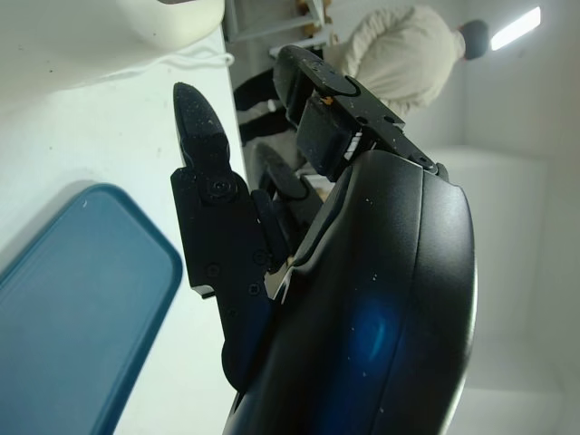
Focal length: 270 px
Q: What is the depth value of the spot at (204, 160)? Answer in cm. Digits only.
A: 8.4
Q: Pick the farther one: the tray at (82, 308) or the spot at (133, 80).
A: spot at (133, 80)
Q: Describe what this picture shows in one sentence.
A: A black robotic hand is held over a white table with a blue tray on it, while a person in a light-coloured top is in the background.
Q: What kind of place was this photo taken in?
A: An indoor room with white walls
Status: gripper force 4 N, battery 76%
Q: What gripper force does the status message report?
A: 4 N
Q: Checking: how far is the spot at (169, 360) from the tray at (82, 308)? Answer in cm. Digits only.
A: 15.1
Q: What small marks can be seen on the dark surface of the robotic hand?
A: It has small pale specks scattered over it.
